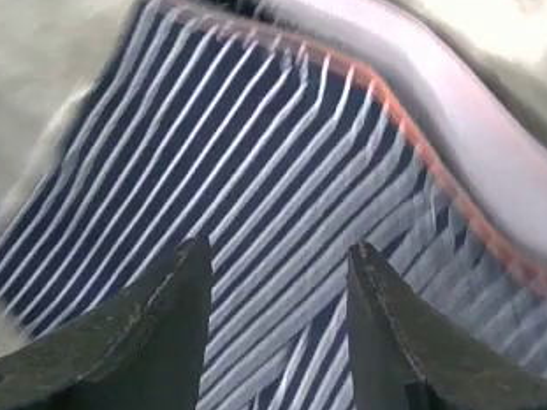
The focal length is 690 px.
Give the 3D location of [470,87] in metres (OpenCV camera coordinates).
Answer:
(0.048, -0.029, 0.165)

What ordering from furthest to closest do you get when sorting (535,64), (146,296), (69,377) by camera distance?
(535,64)
(146,296)
(69,377)

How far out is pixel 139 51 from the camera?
8.74 inches

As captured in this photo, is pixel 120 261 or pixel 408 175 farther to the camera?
pixel 120 261

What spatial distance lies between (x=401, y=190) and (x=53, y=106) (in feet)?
0.445

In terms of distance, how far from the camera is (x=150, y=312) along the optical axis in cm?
10.4

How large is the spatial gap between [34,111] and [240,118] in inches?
3.74

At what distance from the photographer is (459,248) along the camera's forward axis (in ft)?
0.604

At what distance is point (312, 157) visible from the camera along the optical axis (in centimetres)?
20.1

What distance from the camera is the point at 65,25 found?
23.6cm

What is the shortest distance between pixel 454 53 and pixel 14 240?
20.4 cm

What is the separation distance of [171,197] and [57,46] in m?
0.068

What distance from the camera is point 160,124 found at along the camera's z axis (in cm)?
22.6

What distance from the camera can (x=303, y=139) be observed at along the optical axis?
20.0cm

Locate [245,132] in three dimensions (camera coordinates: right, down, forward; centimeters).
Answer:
(-0.8, -2.2, 21.0)

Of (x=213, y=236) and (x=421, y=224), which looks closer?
(x=421, y=224)

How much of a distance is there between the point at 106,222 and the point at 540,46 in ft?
0.540

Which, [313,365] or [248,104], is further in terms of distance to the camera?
[313,365]

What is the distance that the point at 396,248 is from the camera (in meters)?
0.196

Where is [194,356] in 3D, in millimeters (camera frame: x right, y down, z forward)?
(-15, 29, 135)

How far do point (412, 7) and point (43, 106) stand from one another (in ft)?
0.485

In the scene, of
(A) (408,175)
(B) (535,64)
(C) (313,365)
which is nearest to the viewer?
(B) (535,64)

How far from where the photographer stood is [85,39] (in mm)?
234
